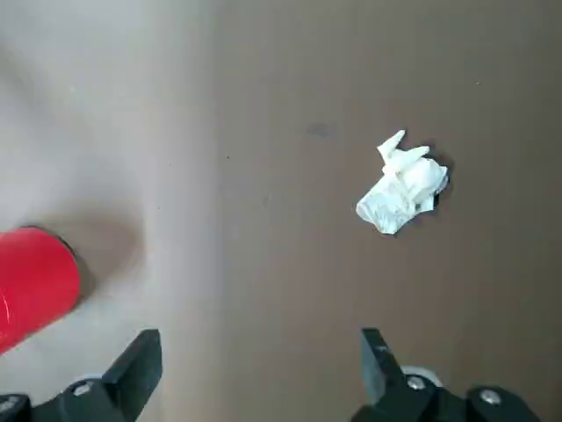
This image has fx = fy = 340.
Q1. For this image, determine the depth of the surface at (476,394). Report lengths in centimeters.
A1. It's 8.9 cm away.

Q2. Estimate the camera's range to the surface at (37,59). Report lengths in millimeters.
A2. Maybe 576 mm.

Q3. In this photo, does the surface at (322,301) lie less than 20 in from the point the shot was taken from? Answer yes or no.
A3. no

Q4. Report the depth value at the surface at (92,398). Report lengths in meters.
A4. Around 0.091 m.

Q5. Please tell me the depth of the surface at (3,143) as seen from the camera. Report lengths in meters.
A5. Looks like 0.598 m.

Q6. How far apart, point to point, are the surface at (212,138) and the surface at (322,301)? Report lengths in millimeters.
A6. ~353 mm

